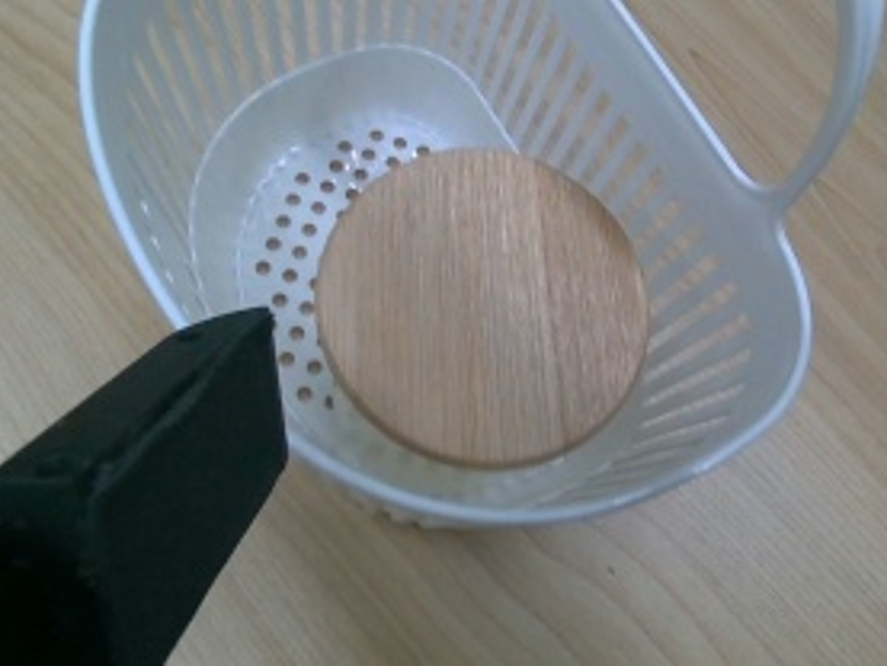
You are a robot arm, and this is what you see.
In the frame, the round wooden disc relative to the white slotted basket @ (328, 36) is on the right.
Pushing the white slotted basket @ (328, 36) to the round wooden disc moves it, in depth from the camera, closer
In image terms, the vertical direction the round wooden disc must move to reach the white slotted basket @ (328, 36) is up.
